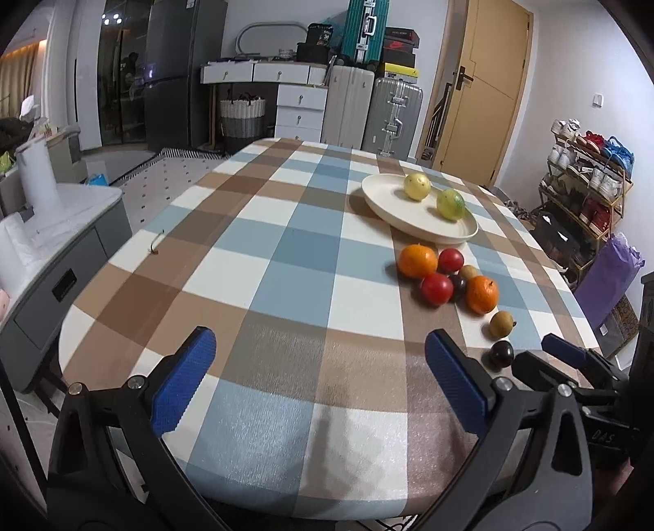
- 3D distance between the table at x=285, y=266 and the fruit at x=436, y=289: 14.8 centimeters
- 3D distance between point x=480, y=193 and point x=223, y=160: 168.3 centimeters
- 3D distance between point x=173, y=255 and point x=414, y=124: 179.8 centimeters
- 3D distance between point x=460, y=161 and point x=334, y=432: 244.6 centimeters
